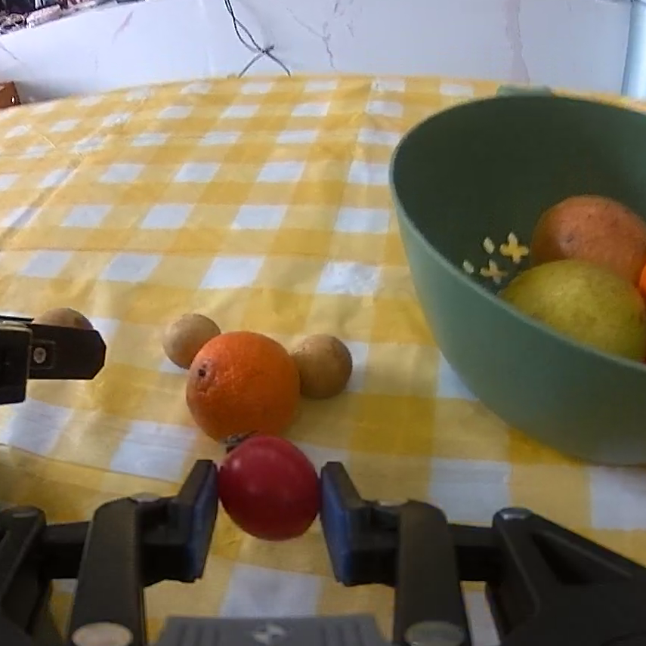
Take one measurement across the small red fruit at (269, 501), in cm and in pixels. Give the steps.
Physical size ≈ 2.5 cm
Opposite edges: (269, 436), (269, 540)
Size in pixels = 540 − 436 = 104 px
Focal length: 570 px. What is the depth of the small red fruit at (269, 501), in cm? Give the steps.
Depth = focal length × physical size ÷ size in pixels = 570 × 2.5 ÷ 104 = 13.7 cm
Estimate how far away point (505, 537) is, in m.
0.082
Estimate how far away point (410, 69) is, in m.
1.526
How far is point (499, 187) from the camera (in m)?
0.269
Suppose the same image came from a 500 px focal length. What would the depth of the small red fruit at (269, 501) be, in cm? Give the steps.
Depth = focal length × physical size ÷ size in pixels = 500 × 2.5 ÷ 104 = 12.0 cm
